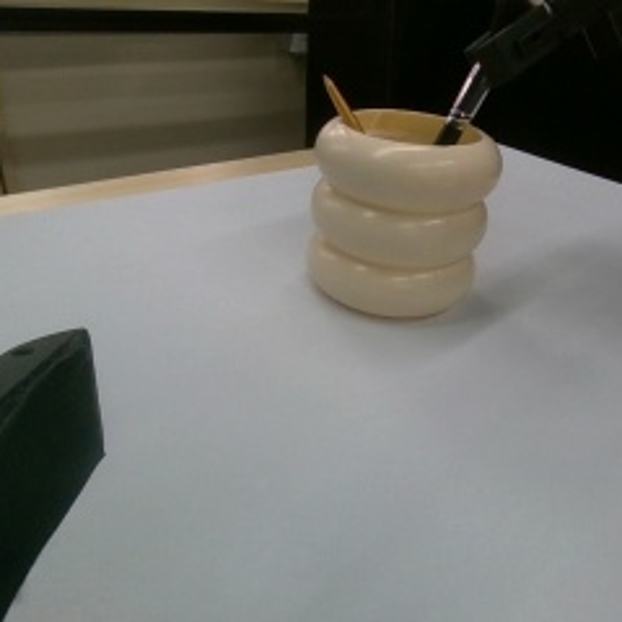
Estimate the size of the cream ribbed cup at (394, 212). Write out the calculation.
Physical span ≈ 9.6 cm
Opposite edges: (313, 192), (482, 234)
Apparent span = sqrt((482 - 313)^2 + (234 - 192)^2) = 174 px
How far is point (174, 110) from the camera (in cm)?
162.0
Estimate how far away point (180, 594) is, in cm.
17.5
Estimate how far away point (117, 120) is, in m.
1.53
